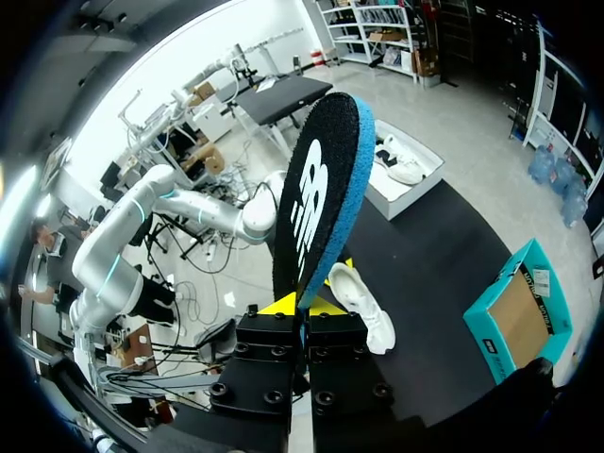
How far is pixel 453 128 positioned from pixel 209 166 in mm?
3198

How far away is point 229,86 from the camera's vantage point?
8.809 ft

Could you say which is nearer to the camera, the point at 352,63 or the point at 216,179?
the point at 216,179

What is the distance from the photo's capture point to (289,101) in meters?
1.397

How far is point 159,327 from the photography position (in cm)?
165.7

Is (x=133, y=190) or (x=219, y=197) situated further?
(x=219, y=197)

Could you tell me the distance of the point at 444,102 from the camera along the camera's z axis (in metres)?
1.926

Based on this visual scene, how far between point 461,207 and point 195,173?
8.305 feet

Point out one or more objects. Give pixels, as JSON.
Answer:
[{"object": "insole", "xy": [315, 188]}]

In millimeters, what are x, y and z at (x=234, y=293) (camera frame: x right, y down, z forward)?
(-594, 616, 1574)

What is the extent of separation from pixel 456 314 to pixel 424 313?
0.107 meters

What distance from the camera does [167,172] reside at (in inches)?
21.35

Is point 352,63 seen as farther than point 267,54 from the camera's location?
Yes

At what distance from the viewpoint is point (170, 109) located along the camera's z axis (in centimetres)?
110.8

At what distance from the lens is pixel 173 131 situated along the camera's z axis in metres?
3.245

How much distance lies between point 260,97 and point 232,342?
2.106 m

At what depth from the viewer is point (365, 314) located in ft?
1.455

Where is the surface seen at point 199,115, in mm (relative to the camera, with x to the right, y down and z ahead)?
(-1833, -1888, 2815)
